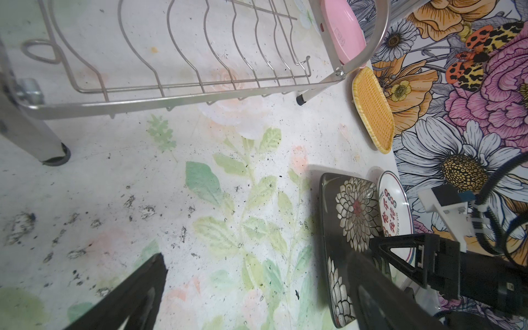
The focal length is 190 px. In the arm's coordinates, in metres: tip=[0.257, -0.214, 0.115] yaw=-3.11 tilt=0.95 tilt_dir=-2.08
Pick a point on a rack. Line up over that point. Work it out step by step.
Rack: pixel (110, 47)
Where the gripper would land: (190, 246)
Gap right in the picture ≈ -0.090 m
Gap up in the picture ≈ 0.161 m
Picture right, in the arm's axes = (cos(yaw), sin(yaw)) = (cos(-3.11), sin(-3.11)) = (-1.000, -0.032)
Picture up, in the arm's axes = (-sin(yaw), cos(yaw)) = (0.032, -1.000)
Move = gap right * picture right + gap up * picture up = -0.090 * (-1.000, -0.032) + 0.161 * (0.032, -1.000) = (0.095, -0.158) m
Goal = tip + move = (0.257, -0.214) + (0.095, -0.158) = (0.352, -0.372) m
Distance to move = sqrt(0.095^2 + (-0.158)^2) = 0.184 m
Lined up to begin with (within 0.02 m)? 0.184 >= 0.02, so no
